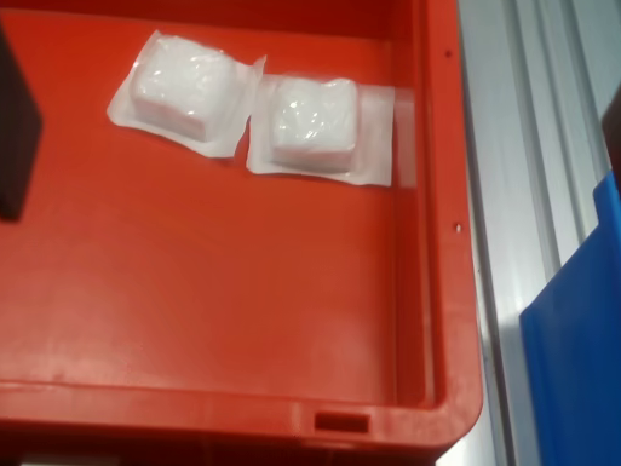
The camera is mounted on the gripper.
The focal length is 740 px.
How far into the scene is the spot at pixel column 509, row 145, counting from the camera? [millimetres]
Approximately 455 mm.

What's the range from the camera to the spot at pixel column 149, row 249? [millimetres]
401 mm.

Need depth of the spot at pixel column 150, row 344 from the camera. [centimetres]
Its depth is about 37.7 cm.

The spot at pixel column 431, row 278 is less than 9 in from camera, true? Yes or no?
no

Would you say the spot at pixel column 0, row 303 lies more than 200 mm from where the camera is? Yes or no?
yes

